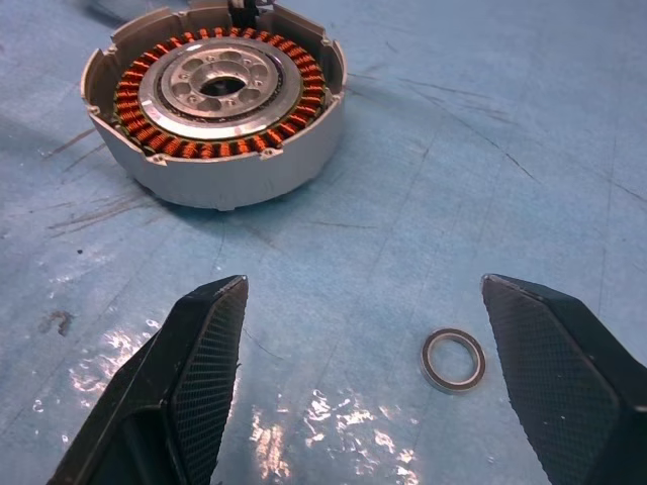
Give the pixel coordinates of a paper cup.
I'd need a view that shows the paper cup, and this one doesn't.
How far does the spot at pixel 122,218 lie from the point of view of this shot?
Estimated at 15.7 cm.
